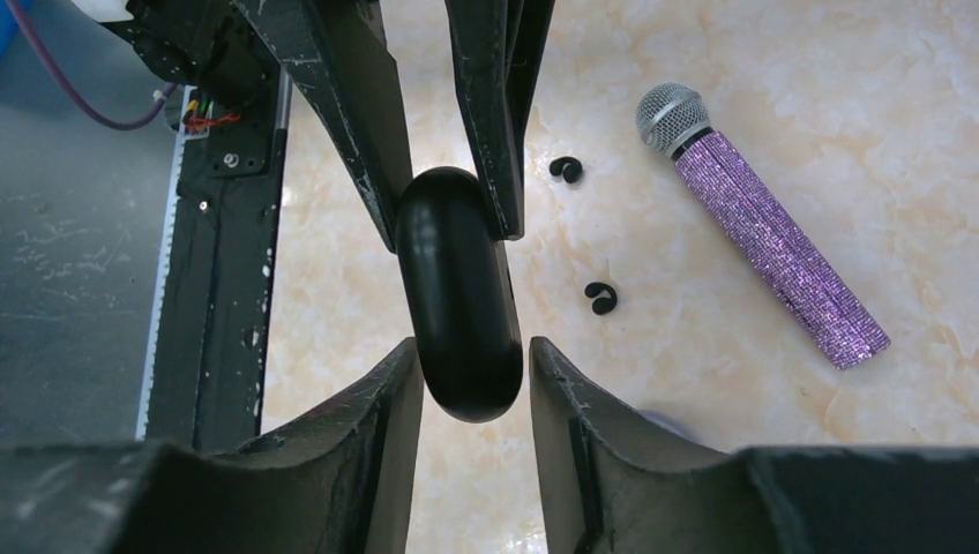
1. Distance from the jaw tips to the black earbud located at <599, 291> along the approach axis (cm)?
16.5 cm
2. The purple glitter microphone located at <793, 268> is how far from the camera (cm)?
33.2 cm
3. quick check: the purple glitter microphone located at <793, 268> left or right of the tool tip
right
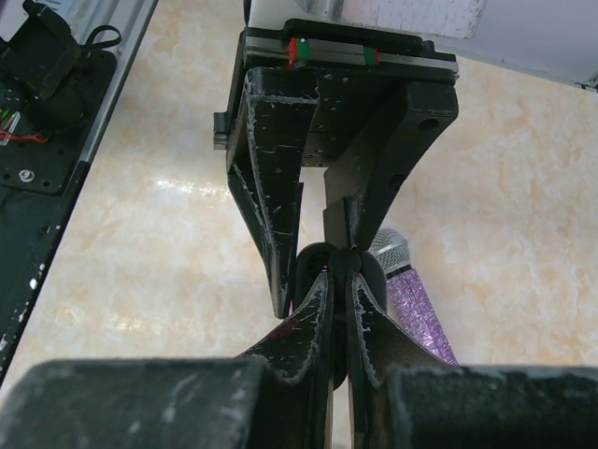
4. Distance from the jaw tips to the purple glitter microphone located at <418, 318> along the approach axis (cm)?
13.0 cm
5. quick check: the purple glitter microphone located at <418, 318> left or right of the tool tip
right
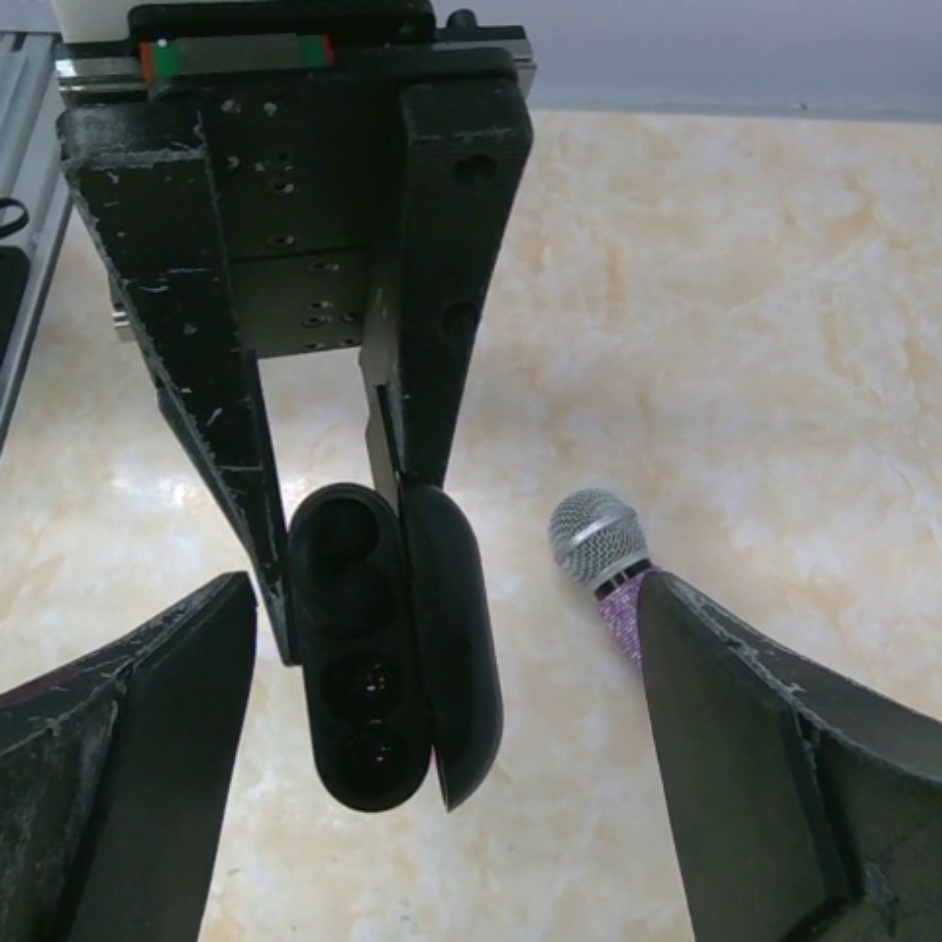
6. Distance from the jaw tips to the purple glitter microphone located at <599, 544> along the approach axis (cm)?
17.7 cm
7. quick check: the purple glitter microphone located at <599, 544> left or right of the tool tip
right
